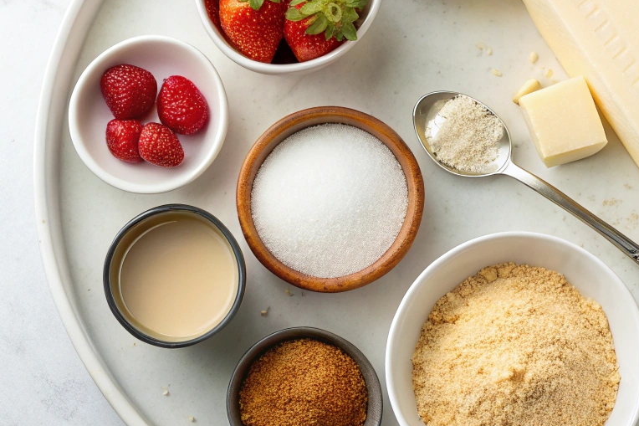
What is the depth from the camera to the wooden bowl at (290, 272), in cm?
56.8
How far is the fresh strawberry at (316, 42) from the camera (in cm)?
56.2
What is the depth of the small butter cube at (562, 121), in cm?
57.5
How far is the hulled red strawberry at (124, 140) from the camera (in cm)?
56.5
